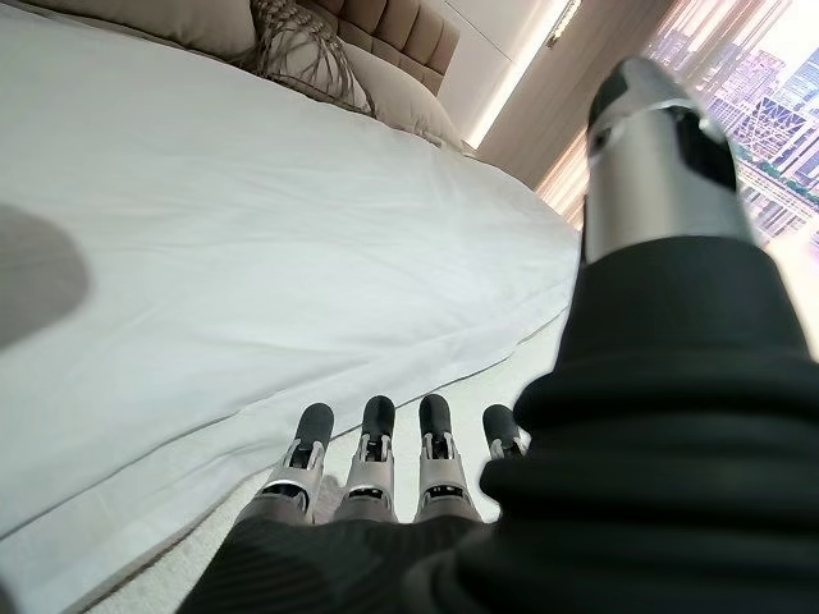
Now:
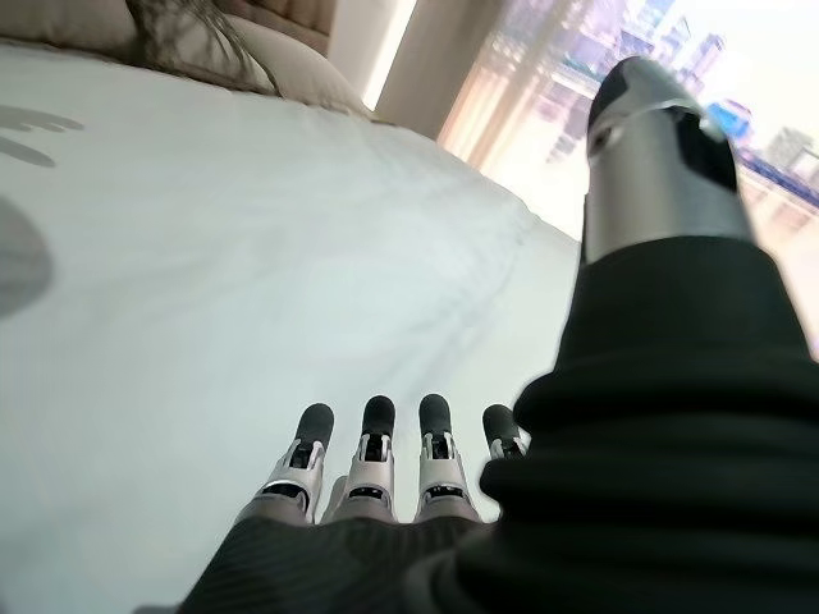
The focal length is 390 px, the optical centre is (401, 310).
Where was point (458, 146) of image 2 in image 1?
[557, 198]
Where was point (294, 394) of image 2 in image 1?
[156, 358]
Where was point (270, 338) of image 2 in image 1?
[172, 297]
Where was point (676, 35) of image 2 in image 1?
out of view
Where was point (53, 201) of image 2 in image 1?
[47, 135]
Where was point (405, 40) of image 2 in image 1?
[522, 88]
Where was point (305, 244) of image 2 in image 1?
[283, 227]
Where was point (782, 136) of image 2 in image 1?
out of view
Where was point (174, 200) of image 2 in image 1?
[168, 159]
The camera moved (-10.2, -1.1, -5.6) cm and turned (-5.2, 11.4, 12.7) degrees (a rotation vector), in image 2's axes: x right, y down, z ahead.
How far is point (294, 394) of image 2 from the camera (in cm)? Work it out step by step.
In image 1: (156, 358)
Lens distortion: small
With the camera's turn undone = (156, 358) rotated by (5.2, -11.4, -12.7) degrees = (52, 397)
Shift in x = 52 - 294 = -242 px
Pixels from centre = 52 - 401 = -349 px
Depth = (focal length · move right - pixels from centre · move ahead) / shift = (390 · (-10.2) - (-349) · (-5.6)) / (-242) = (-3978 - 1954.4) / (-242) = -5932.4 / (-242) = 24.5 cm
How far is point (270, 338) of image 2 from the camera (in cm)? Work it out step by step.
In image 1: (172, 297)
Lens distortion: small
With the camera's turn undone = (172, 297) rotated by (5.2, -11.4, -12.7) degrees = (51, 325)
Shift in x = 51 - 270 = -219 px
Pixels from centre = 51 - 401 = -350 px
Depth = (focal length · move right - pixels from centre · move ahead) / shift = (390 · (-10.2) - (-350) · (-5.6)) / (-219) = (-3978 - 1960) / (-219) = -5938 / (-219) = 27.1 cm
